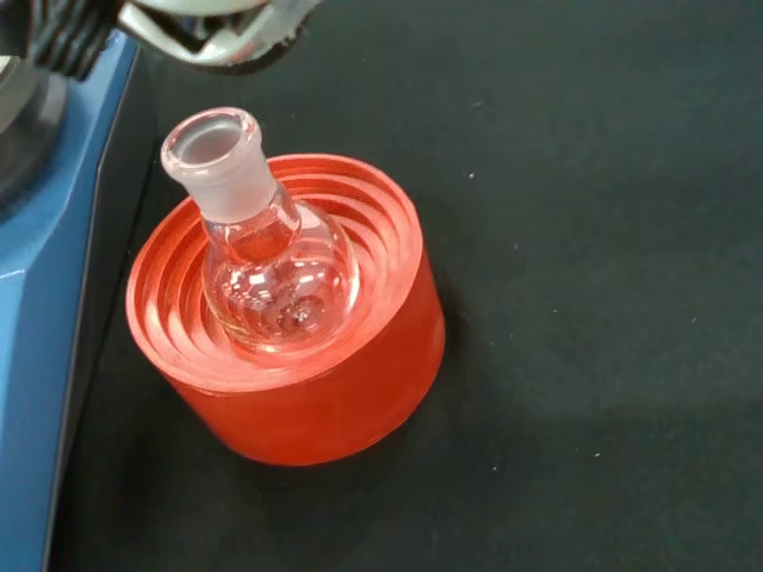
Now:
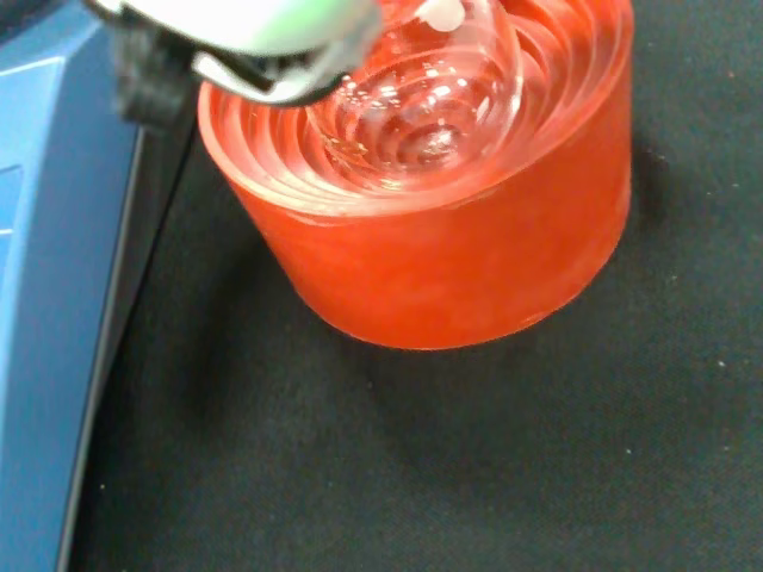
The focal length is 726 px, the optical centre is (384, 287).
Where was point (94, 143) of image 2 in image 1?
[49, 329]
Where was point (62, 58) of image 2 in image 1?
[23, 271]
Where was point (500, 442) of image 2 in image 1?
[350, 533]
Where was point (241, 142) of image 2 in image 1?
[159, 329]
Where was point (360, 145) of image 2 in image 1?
[246, 326]
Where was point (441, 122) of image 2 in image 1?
[304, 307]
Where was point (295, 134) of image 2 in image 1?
[199, 314]
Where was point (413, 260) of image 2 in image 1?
[283, 413]
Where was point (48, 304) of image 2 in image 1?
[20, 457]
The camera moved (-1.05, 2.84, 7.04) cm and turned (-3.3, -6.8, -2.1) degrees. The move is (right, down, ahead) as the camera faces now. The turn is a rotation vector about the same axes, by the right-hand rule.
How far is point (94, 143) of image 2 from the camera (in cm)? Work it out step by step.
Match in image 1: (49, 329)
Lens distortion: small
Without the rotation = (49, 329) rotated by (3.3, 6.8, 2.1) degrees = (148, 276)
Parallax in y = 276 - 143 = 133 px
Pixels from centre = 276 - 287 = -11 px
Depth = (focal length · move down - pixels from centre · move ahead) / parallax = (726 · 2.84 - (-11) · 7.04) / 133 = (2061.84 - (-77.44)) / 133 = 2139.28 / 133 = 16.1 cm
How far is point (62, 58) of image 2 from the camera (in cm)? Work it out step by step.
Match in image 1: (23, 271)
Lens distortion: small
Without the rotation = (23, 271) rotated by (3.3, 6.8, 2.1) degrees = (125, 220)
Parallax in y = 220 - 58 = 162 px
Pixels from centre = 220 - 287 = -67 px
Depth = (focal length · move down - pixels from centre · move ahead) / parallax = (726 · 2.84 - (-67) · 7.04) / 162 = (2061.84 - (-471.68)) / 162 = 2533.52 / 162 = 15.6 cm
